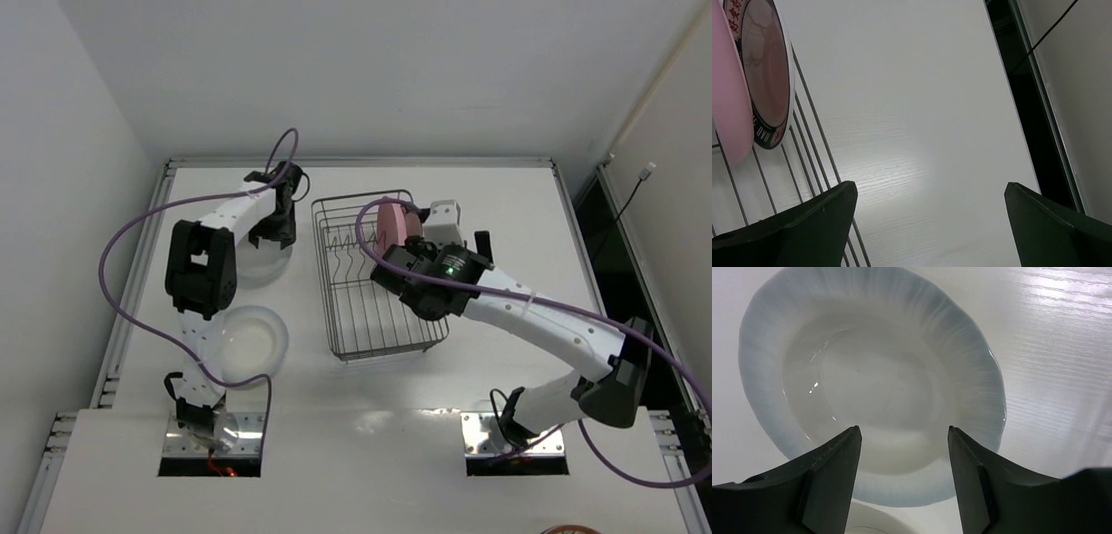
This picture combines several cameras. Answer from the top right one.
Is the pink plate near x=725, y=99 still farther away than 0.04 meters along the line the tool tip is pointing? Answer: Yes.
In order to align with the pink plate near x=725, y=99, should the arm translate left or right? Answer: left
